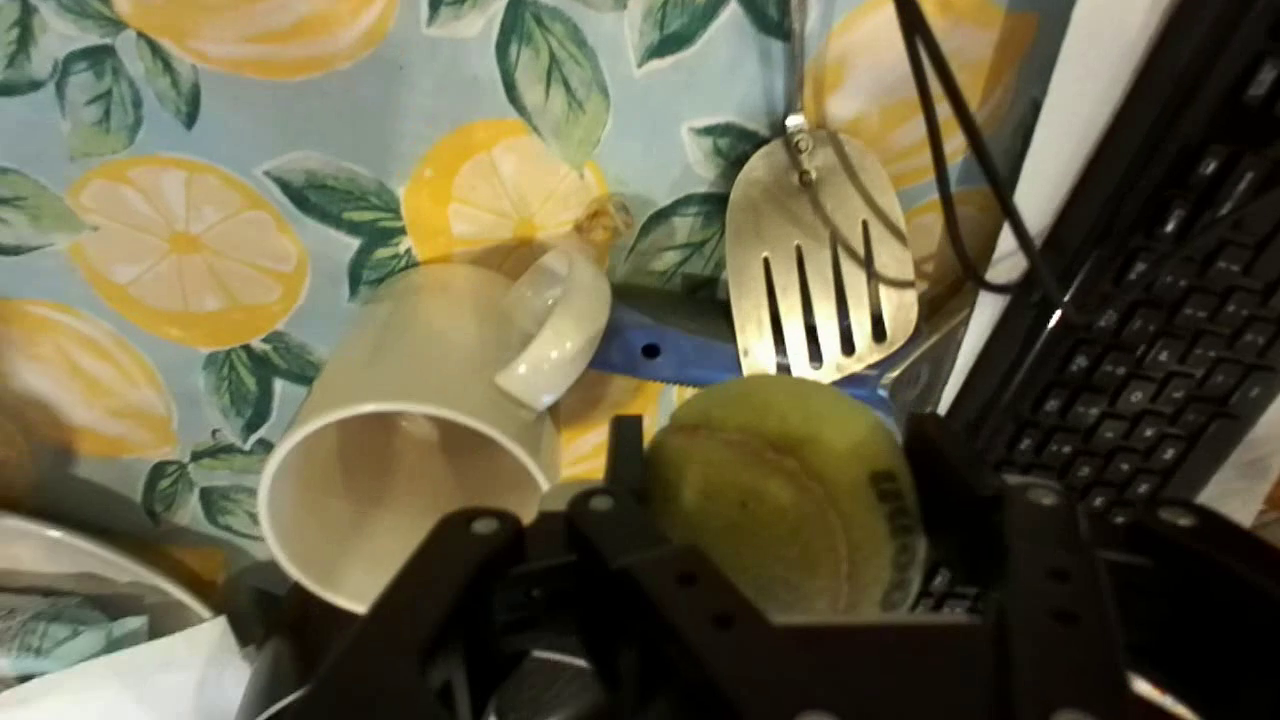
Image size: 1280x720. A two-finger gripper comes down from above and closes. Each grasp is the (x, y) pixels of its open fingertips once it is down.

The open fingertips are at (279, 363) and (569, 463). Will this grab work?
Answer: Yes

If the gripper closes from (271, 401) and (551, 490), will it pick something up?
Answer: Yes

